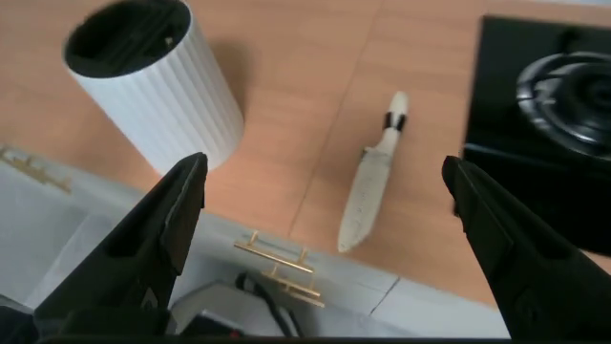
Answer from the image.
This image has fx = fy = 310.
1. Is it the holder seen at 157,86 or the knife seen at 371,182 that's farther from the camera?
knife
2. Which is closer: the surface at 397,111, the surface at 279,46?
surface at 397,111
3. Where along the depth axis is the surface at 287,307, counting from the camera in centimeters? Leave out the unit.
111.8
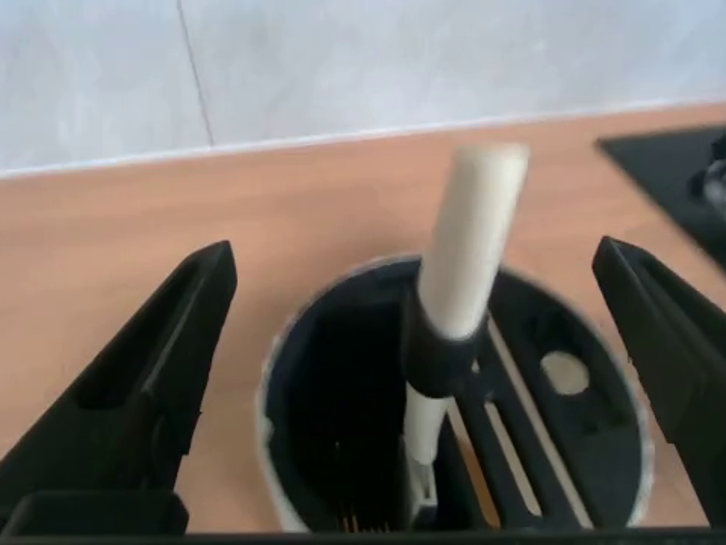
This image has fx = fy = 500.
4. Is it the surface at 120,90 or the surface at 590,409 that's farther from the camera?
surface at 120,90
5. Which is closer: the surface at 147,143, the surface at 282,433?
surface at 282,433
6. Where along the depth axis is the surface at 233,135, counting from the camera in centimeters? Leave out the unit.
61.1
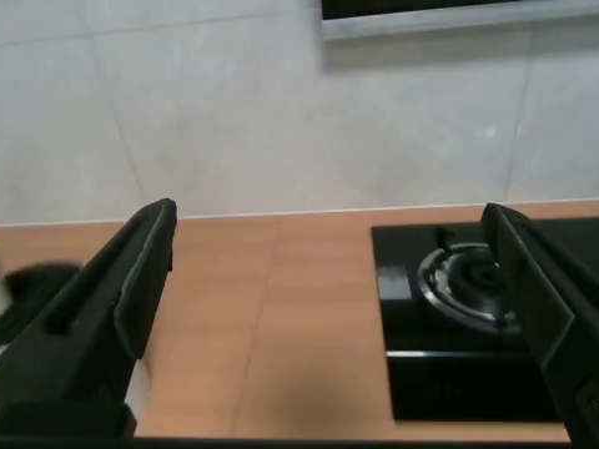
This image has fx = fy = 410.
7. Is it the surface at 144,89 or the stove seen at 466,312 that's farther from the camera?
surface at 144,89
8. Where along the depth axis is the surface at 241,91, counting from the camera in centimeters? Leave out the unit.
78.4
